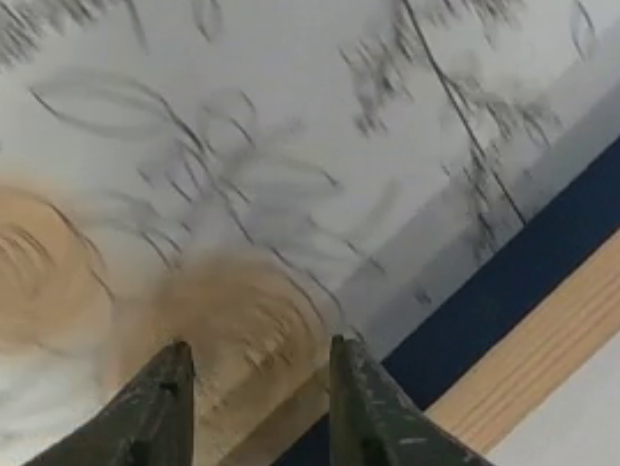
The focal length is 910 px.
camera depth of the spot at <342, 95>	0.143m
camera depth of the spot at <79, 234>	0.139m
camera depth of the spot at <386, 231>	0.152m
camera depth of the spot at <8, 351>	0.141m
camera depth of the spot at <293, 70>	0.140m
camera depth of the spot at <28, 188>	0.134m
